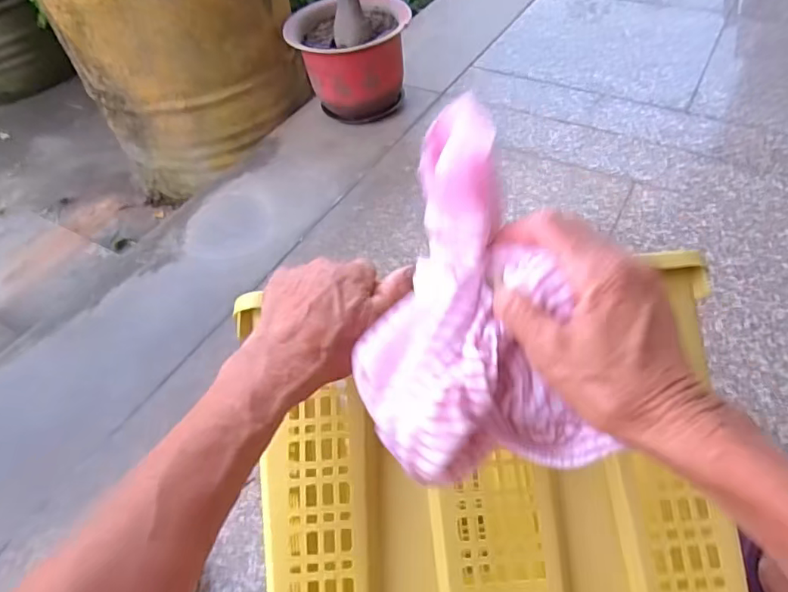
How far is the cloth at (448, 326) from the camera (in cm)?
28.9
